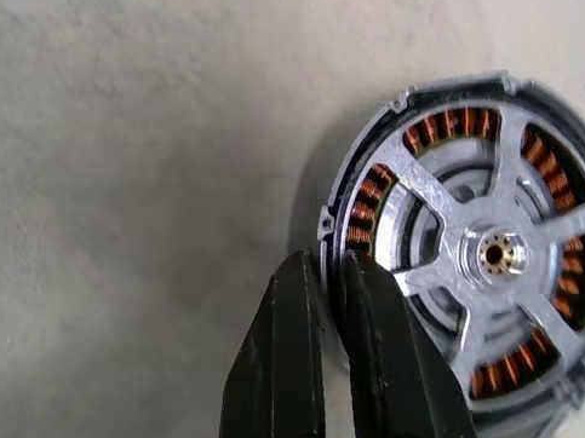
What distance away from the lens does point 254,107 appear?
11.4 cm

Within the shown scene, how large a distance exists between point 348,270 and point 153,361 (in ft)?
0.14

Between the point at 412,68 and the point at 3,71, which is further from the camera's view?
the point at 412,68

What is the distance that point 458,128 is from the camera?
0.11 m

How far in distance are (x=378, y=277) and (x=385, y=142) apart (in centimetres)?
3.3

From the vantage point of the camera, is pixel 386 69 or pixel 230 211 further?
pixel 386 69

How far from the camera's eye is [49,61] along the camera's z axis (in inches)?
3.43

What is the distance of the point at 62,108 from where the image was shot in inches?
3.49

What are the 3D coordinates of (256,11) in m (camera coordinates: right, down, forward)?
(-0.009, -0.051, 0.115)

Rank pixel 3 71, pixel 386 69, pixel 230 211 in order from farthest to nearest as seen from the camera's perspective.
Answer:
pixel 386 69
pixel 230 211
pixel 3 71

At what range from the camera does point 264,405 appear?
0.06 metres

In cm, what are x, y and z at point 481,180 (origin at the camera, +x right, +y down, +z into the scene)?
(4.4, -0.9, 11.3)

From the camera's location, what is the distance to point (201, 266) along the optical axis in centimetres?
10.4

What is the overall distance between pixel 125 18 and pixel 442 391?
0.297 feet

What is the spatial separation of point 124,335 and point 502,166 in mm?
91

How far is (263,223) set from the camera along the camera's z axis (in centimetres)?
11.4

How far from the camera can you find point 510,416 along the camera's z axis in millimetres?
114

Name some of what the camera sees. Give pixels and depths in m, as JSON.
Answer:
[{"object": "motor housing", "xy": [474, 258], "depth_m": 0.109}]
